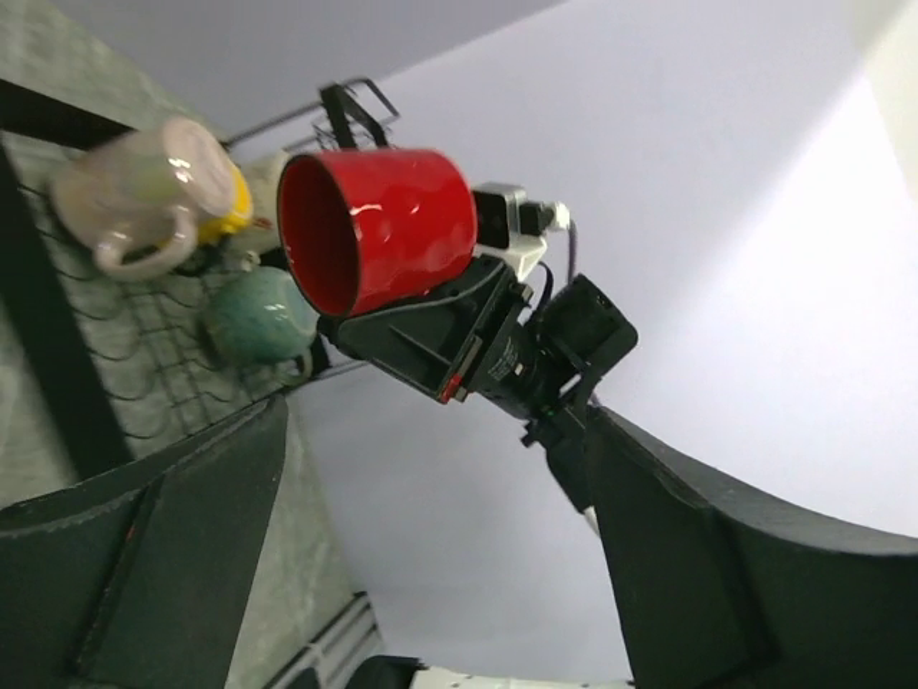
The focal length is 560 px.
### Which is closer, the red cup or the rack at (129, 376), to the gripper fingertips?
red cup

